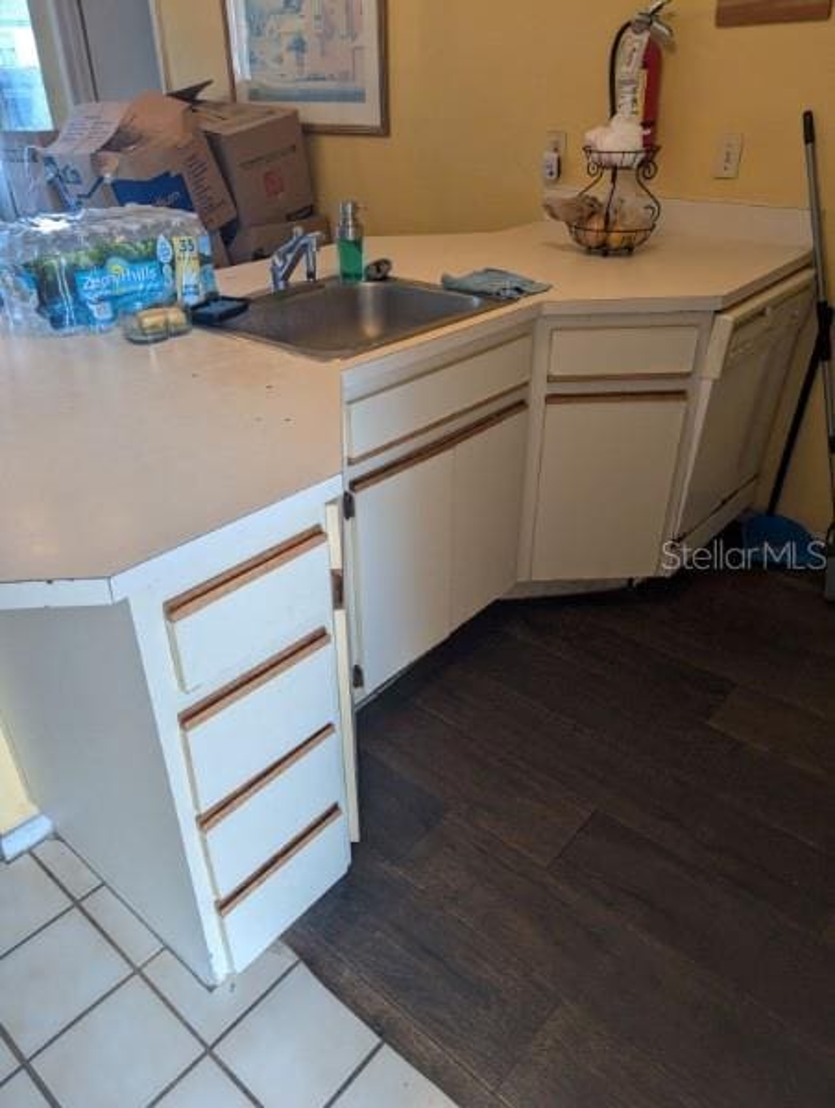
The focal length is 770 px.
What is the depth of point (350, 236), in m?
1.786
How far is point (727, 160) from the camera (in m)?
2.078
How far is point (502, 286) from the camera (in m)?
1.712
